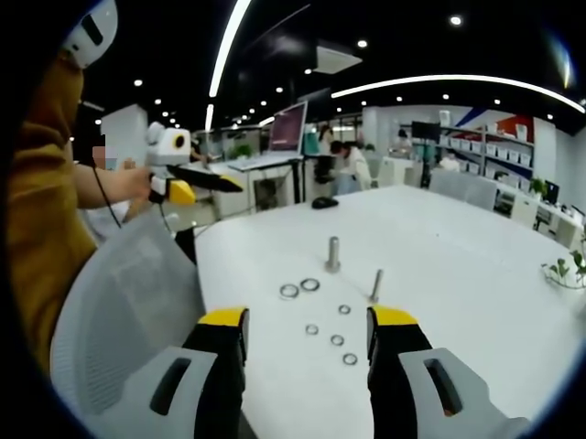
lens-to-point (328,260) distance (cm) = 39.6
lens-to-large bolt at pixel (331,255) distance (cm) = 34.9
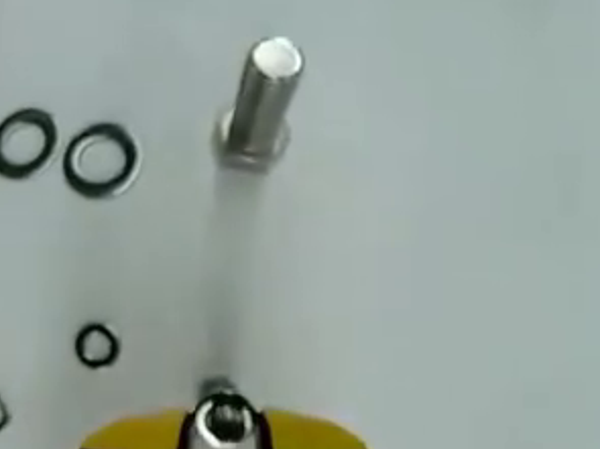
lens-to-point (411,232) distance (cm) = 19.8
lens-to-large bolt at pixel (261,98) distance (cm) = 13.9
